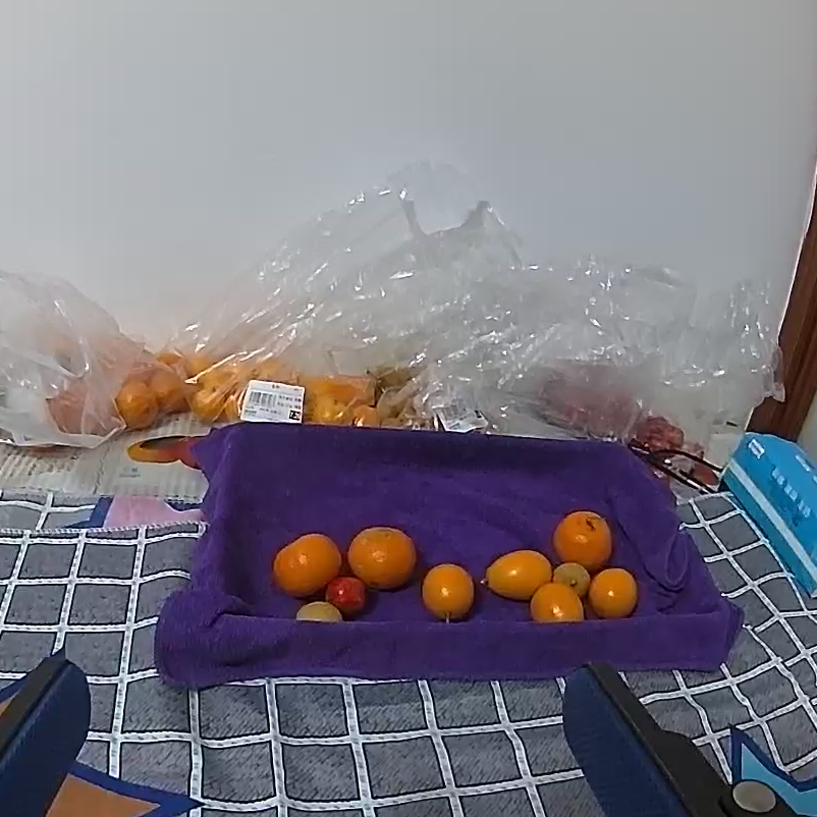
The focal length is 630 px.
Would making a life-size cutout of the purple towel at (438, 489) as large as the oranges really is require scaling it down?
yes

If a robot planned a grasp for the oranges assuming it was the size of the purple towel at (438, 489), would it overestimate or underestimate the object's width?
overestimate

